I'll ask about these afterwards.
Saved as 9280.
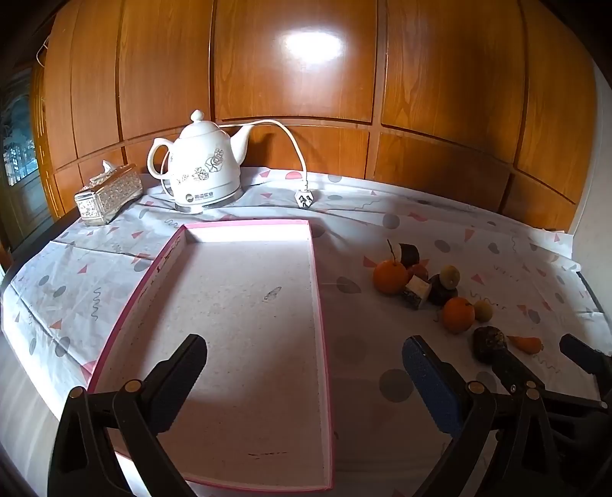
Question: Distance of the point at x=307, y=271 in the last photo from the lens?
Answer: 27.4 cm

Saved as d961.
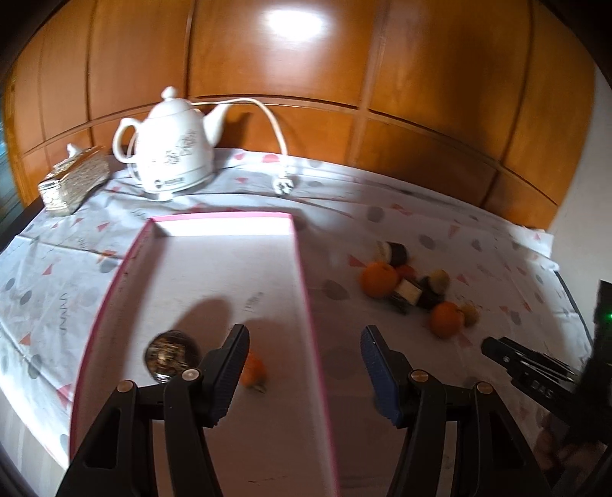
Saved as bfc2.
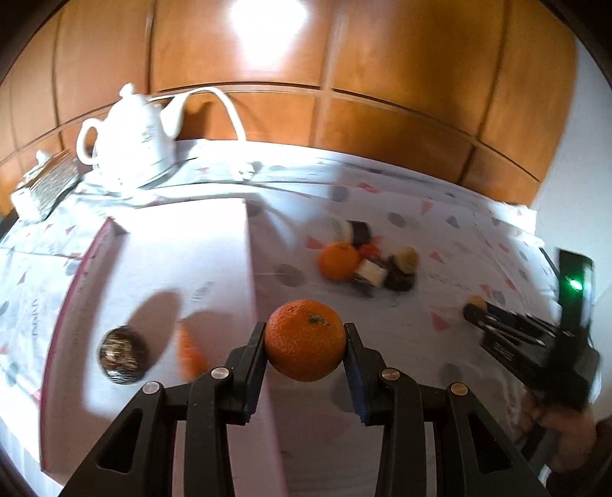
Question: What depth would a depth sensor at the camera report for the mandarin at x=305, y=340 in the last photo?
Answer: 9.4 cm

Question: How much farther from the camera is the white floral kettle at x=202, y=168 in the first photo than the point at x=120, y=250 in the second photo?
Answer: 12.4 cm

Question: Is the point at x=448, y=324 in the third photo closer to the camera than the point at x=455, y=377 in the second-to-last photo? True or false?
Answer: false

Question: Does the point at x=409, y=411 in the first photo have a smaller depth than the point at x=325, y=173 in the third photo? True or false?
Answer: true

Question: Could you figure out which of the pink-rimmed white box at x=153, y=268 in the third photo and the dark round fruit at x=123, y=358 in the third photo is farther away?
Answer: the pink-rimmed white box

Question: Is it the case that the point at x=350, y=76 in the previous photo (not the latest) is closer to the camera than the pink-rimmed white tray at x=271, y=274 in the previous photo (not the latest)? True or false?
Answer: false

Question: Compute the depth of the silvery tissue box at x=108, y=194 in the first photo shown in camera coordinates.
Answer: 38.9 cm

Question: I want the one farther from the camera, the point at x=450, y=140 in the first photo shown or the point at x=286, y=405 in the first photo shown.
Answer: the point at x=450, y=140 in the first photo shown

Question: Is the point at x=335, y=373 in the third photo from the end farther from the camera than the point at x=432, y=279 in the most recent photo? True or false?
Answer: false

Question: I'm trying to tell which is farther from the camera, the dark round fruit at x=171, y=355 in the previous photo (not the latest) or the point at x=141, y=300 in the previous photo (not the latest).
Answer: the point at x=141, y=300 in the previous photo (not the latest)

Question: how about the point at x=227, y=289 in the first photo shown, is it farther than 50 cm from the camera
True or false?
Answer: false

